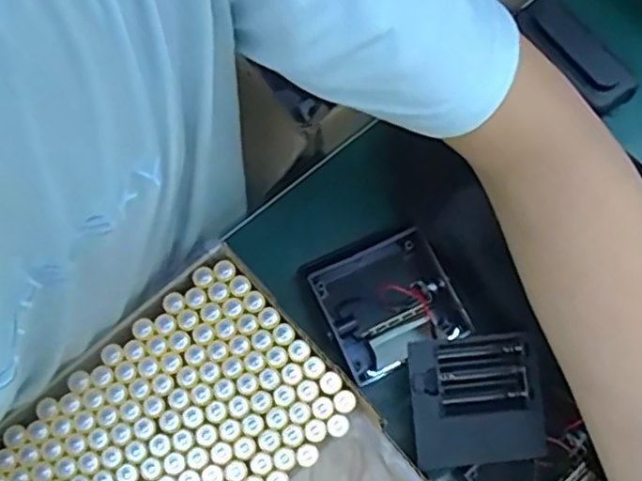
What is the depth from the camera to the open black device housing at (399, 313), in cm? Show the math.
Opposite edges: (331, 331), (446, 275)
Real size parallel to the image plane ≈ 8.8 cm
Size in the image = √((446 - 331)² + (331 - 275)²) = 128 px
Focal length ≈ 660 px
Depth = focal length · real size / size in the image = 660 · 8.8 / 128 = 45.4 cm
